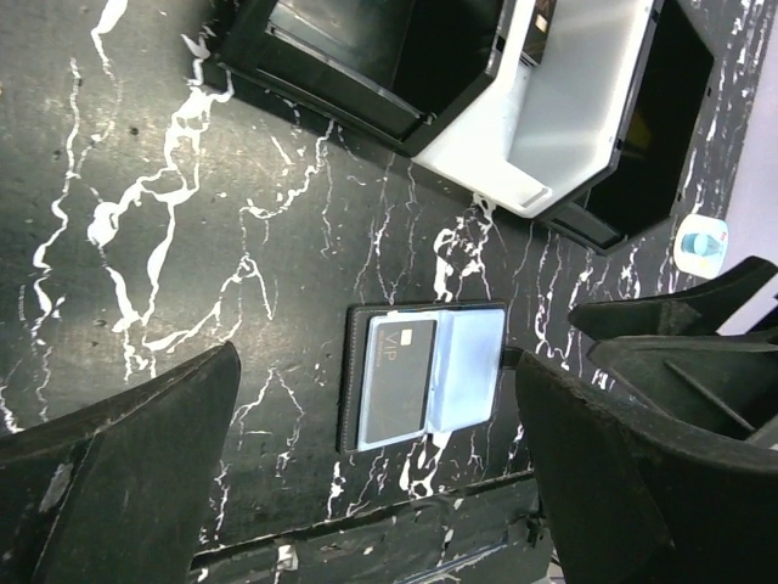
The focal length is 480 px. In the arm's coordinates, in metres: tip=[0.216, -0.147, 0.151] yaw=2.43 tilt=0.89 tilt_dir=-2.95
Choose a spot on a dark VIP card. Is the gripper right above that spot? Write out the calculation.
Dark VIP card: pixel (398, 368)
Where the gripper would land: (222, 286)
Error right in the picture ≈ 0.113 m
Error up in the picture ≈ -0.069 m
Picture right, in the arm's axes = (cos(yaw), sin(yaw)) = (cos(2.43), sin(2.43)) = (-0.757, 0.653)
Picture up, in the arm's axes = (-sin(yaw), cos(yaw)) = (-0.653, -0.757)
Move = error right × picture right + error up × picture up = 0.113 × (-0.757, 0.653) + (-0.069) × (-0.653, -0.757) = (-0.040, 0.126) m
Goal = tip + move = (0.216, -0.147) + (-0.040, 0.126) = (0.176, -0.021) m
Length of the move = √((-0.040)² + 0.126²) = 0.132 m
Lined up (within 0.02 m)? 0.132 ≥ 0.02, so no
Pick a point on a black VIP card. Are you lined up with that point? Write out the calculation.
Black VIP card: pixel (536, 41)
Where the gripper would land: (222, 286)
Error right in the picture ≈ 0.242 m
Error up in the picture ≈ 0.161 m
Picture right, in the arm's axes = (cos(yaw), sin(yaw)) = (cos(2.43), sin(2.43)) = (-0.757, 0.653)
Picture up, in the arm's axes = (-sin(yaw), cos(yaw)) = (-0.653, -0.757)
Move = error right × picture right + error up × picture up = 0.242 × (-0.757, 0.653) + 0.161 × (-0.653, -0.757) = (-0.288, 0.036) m
Goal = tip + move = (0.216, -0.147) + (-0.288, 0.036) = (-0.072, -0.111) m
Length of the move = √((-0.288)² + 0.036²) = 0.290 m
Lined up (within 0.02 m)? 0.290 ≥ 0.02, so no
